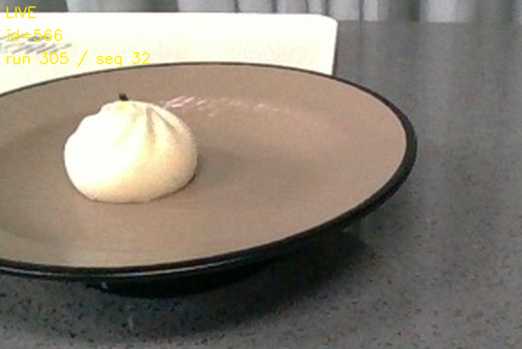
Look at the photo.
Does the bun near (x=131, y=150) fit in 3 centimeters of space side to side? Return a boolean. False
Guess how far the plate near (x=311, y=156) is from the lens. About 35.9 centimeters
